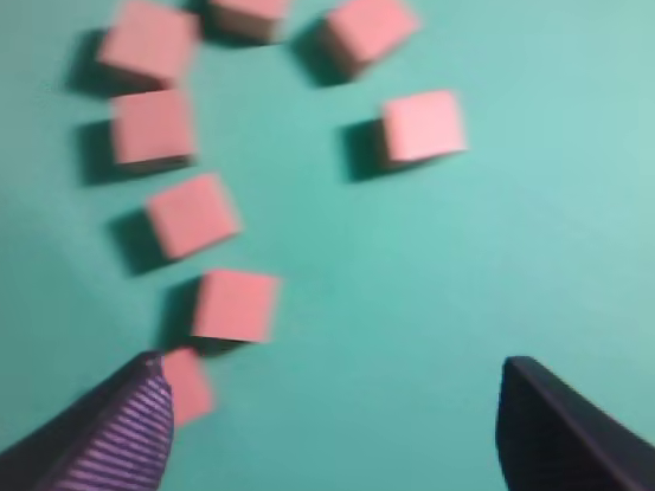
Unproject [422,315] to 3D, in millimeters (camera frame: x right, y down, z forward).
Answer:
(50, 37, 307)

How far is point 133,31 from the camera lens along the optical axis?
0.26 meters

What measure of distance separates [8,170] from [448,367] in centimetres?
23.9

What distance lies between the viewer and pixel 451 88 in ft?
1.02

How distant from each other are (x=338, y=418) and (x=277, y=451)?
34 millimetres

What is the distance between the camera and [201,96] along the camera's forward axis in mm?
293

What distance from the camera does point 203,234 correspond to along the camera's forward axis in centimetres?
26.4

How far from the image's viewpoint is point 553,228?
318 mm

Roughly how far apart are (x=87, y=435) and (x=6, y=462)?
0.034ft

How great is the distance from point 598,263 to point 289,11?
8.51 inches

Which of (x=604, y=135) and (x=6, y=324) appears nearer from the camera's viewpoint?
(x=6, y=324)

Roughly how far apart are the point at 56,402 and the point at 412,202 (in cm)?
20.0

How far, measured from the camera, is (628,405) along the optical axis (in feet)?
1.05

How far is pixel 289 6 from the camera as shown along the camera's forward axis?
0.991ft

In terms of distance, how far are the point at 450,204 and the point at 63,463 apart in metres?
0.26

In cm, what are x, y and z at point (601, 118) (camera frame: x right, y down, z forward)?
(15.4, -7.1, 32.4)

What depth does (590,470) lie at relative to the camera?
8.2cm

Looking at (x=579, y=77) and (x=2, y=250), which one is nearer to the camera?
(x=2, y=250)

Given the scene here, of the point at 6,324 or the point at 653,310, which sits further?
the point at 653,310

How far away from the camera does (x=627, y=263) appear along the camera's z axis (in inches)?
12.69

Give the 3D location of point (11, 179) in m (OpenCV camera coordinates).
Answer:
(-0.150, -0.032, 0.280)
